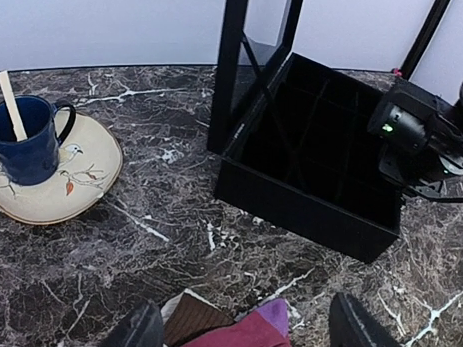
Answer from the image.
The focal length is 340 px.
**Question:** Sweeping left in the camera image, does the gripper travel toward or away from the dark blue cup located at (30, 161)?
**Answer:** toward

**Question:** Is the gripper's right side, from the camera's view, the side facing the dark blue cup located at (30, 161)?
**Answer:** no

